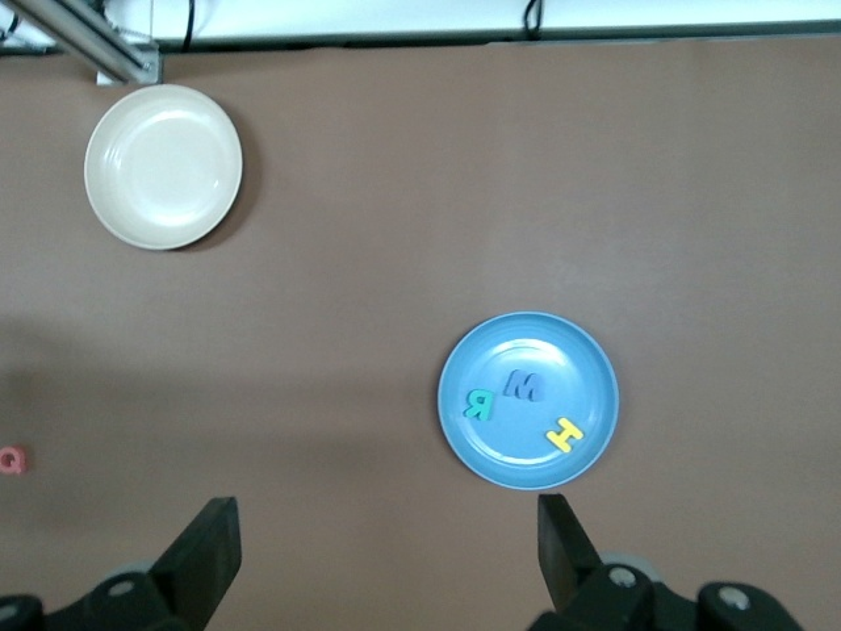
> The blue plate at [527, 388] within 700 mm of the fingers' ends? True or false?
True
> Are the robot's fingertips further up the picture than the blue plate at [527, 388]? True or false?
False
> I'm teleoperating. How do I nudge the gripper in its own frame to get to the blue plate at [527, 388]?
Right: 133 mm, down: 68 mm and forward: 408 mm
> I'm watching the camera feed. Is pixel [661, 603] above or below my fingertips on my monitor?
Below
